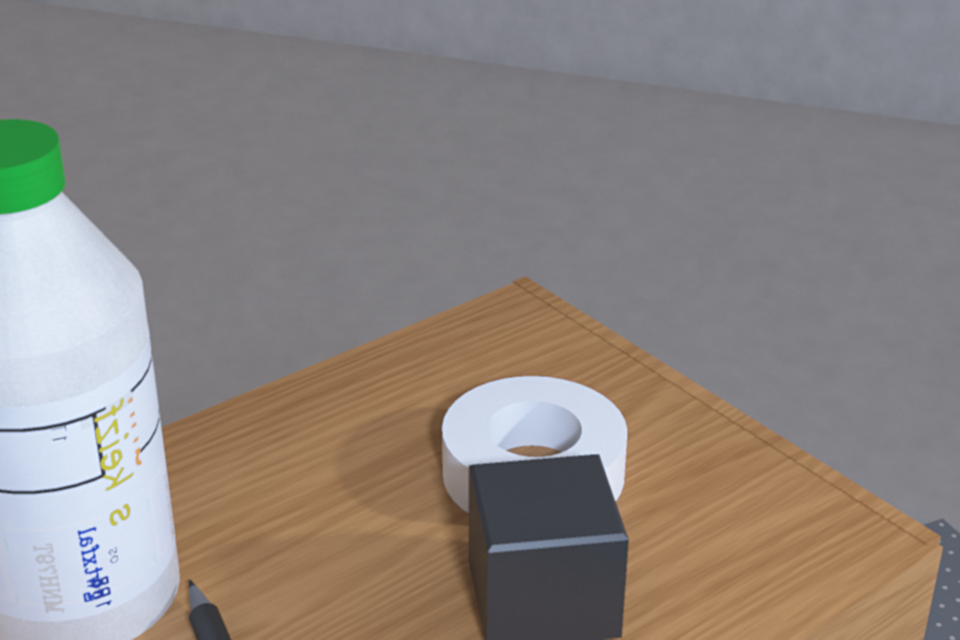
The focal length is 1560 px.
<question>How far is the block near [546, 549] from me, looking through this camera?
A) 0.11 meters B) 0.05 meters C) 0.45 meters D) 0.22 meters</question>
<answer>C</answer>
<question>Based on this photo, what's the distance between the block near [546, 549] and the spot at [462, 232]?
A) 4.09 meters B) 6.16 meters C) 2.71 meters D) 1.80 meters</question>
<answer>C</answer>
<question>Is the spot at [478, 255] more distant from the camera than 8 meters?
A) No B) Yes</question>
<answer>A</answer>
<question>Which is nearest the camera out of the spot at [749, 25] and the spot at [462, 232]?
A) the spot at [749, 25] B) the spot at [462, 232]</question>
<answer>B</answer>
